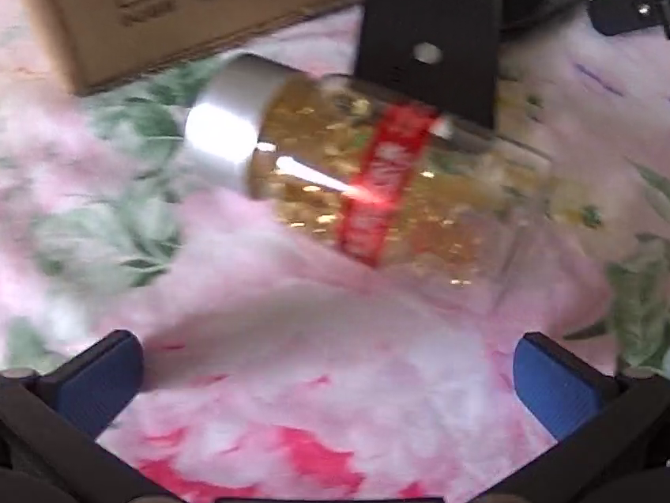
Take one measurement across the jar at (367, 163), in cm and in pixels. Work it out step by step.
Physical span ≈ 4.3 cm
Opposite edges: (333, 247), (396, 95)
Span in pixels = √((396 − 333)² + (247 − 95)²) = 165 px
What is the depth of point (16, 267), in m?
0.165
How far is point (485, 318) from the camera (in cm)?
16.1
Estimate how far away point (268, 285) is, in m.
0.165
